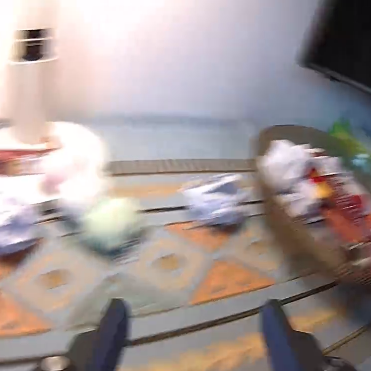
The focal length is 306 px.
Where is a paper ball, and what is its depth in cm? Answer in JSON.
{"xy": [218, 204], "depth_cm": 29.0}
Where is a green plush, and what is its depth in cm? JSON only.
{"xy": [111, 223], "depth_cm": 24.6}
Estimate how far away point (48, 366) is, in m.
0.07
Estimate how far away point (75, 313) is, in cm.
20.9
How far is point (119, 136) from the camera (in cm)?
38.8
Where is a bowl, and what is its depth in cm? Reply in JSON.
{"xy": [295, 238], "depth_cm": 25.4}
